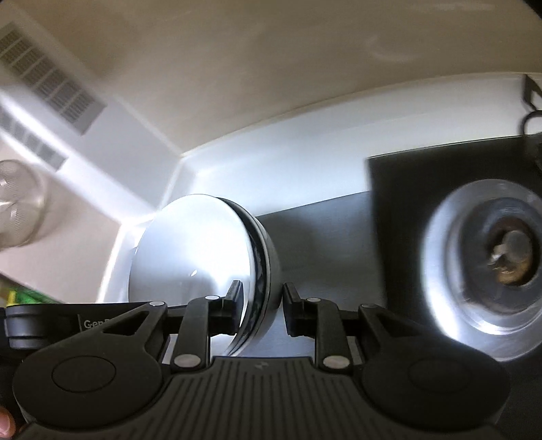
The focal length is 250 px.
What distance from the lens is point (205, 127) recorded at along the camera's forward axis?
43.9 cm

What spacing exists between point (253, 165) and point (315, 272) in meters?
0.24

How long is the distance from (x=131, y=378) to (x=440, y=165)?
34.9 centimetres

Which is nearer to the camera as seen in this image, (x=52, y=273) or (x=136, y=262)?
(x=136, y=262)

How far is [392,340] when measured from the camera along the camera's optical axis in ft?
0.20

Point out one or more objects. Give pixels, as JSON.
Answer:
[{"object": "metal drain", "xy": [509, 253]}, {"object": "clear glass", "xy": [16, 203]}]

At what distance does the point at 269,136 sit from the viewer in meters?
0.42

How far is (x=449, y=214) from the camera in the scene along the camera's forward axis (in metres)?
0.23

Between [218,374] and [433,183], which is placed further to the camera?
[433,183]

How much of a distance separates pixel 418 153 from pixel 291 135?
208 millimetres

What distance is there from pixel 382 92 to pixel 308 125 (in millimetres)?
131

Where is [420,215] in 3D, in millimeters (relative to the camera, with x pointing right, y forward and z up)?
(169, 256, 6)

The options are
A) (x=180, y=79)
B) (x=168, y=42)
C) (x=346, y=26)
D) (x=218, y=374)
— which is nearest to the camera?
(x=218, y=374)

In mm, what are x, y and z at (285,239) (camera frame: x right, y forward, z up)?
(19, 333, -25)

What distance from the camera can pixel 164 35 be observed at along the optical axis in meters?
0.27

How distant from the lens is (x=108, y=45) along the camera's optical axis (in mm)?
272

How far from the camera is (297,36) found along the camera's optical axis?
0.27m

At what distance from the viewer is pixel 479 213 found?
0.665ft
